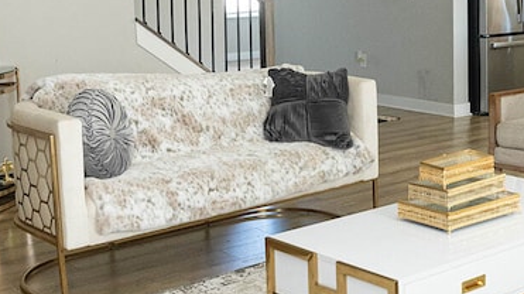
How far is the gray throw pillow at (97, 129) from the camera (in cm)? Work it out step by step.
Edges: (89, 89), (114, 178)
True span ≈ 37.4 cm
Span in pixels = sqrt((114 - 89)^2 + (178 - 89)^2) = 92 px
Focal length ≈ 950 px
Depth = focal length * true span / span in pixels = 950 * 37.4 / 92 = 386.2 cm
